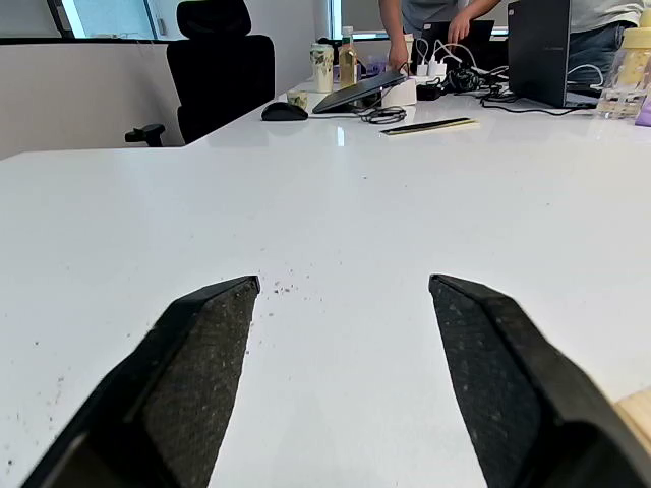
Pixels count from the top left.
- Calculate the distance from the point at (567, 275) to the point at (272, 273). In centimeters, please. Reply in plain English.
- The 3D distance between the point at (567, 275) and the point at (272, 273) comes to 22.0 centimeters.
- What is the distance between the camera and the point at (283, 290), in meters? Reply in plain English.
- From where the picture was taken, the point at (283, 290) is about 0.218 meters away.
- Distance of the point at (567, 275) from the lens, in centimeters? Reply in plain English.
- The depth of the point at (567, 275) is 22.9 centimeters.
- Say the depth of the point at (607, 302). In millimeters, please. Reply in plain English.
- From where the picture was taken, the point at (607, 302) is about 202 millimeters away.
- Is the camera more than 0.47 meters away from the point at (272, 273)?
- No.
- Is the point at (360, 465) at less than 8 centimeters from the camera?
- No.
